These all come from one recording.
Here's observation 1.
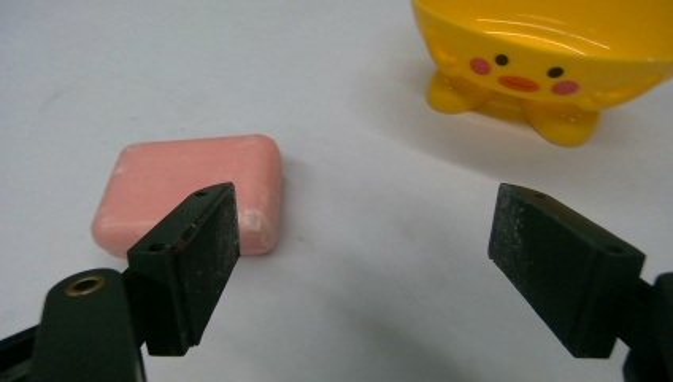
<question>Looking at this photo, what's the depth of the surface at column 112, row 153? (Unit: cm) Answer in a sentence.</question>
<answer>Measured from the camera, the surface at column 112, row 153 is 20.3 centimetres away.</answer>
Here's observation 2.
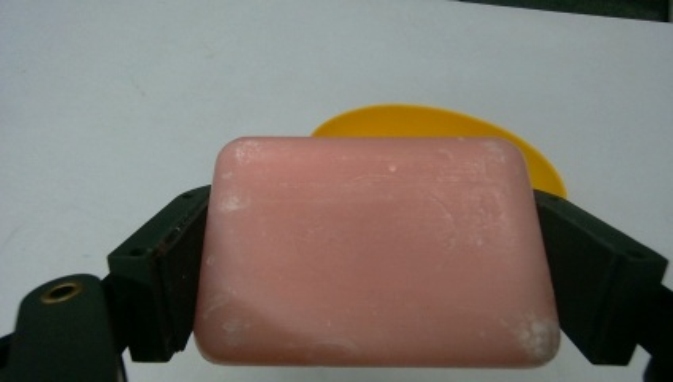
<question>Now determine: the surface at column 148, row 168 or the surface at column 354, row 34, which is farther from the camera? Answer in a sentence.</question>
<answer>Of the surface at column 148, row 168 and the surface at column 354, row 34, the one with the larger depth is the surface at column 354, row 34.</answer>
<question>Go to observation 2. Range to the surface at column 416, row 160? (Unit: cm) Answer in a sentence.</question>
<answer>The surface at column 416, row 160 sits 8.0 centimetres from the camera.</answer>
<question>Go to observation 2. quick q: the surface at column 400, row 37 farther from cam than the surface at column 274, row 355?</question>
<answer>Yes</answer>
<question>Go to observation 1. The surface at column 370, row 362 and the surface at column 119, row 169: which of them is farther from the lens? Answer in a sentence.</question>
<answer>Between the surface at column 370, row 362 and the surface at column 119, row 169, the greater distance from the camera belongs to the surface at column 119, row 169.</answer>
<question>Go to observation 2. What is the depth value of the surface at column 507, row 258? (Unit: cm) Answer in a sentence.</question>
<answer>The surface at column 507, row 258 lies at roughly 7.2 centimetres from the camera.</answer>
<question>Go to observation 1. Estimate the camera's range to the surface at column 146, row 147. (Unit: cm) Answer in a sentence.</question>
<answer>The range from the camera to the surface at column 146, row 147 is 16.2 centimetres.</answer>
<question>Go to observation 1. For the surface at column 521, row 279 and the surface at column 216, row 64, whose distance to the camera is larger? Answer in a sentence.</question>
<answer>Seen from the camera, of the surface at column 521, row 279 and the surface at column 216, row 64 the further one is the surface at column 216, row 64.</answer>
